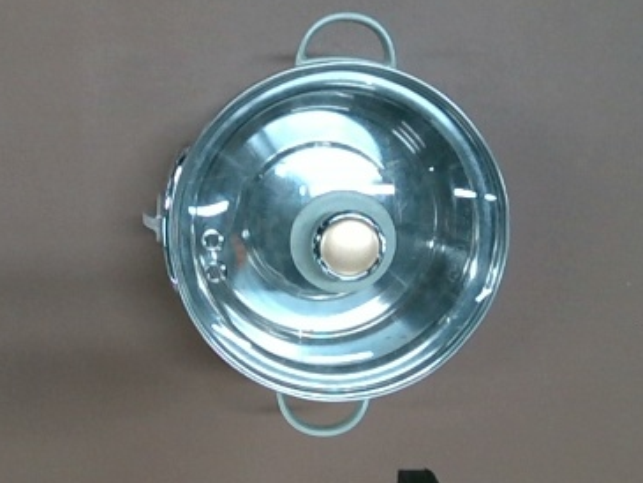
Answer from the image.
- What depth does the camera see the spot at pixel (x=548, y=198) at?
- Around 63.5 centimetres.
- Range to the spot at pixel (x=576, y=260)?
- About 64.5 centimetres from the camera.
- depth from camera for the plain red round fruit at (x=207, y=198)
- I can't answer that: there isn't a plain red round fruit in the photo.
